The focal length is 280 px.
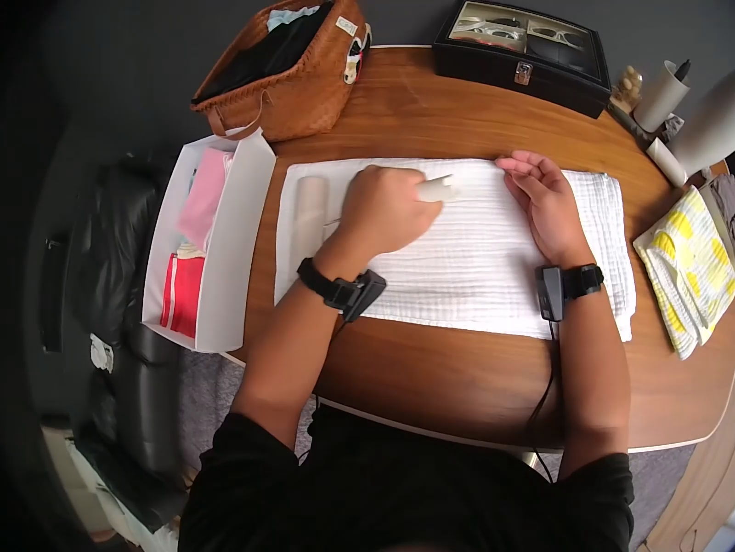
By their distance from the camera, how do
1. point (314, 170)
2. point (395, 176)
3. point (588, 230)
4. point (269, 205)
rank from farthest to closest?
1. point (269, 205)
2. point (314, 170)
3. point (588, 230)
4. point (395, 176)

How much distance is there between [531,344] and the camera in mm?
335

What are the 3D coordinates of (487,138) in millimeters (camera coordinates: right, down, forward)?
(187, -221, 385)

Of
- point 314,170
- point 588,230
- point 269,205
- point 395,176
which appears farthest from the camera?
point 269,205

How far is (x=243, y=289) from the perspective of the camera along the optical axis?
459 mm

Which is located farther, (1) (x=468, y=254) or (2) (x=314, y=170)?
(2) (x=314, y=170)

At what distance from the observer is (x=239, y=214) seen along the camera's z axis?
43.5cm

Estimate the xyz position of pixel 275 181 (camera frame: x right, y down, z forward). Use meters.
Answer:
(-0.180, -0.178, 0.499)

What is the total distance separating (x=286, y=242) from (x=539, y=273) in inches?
13.83

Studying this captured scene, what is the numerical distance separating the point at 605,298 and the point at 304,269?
1.203ft

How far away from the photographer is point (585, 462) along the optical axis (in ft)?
0.66

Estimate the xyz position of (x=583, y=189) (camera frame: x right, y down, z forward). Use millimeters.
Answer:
(319, -130, 316)

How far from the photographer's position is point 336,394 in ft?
1.32

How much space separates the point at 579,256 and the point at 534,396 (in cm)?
20.5

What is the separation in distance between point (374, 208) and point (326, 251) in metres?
0.07

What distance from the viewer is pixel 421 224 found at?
11.46 inches

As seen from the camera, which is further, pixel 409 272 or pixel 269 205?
pixel 269 205

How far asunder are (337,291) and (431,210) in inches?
5.31

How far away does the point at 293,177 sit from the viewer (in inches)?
17.59

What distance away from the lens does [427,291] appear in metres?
0.37

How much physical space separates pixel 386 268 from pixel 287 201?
200 mm

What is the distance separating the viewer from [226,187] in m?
0.40
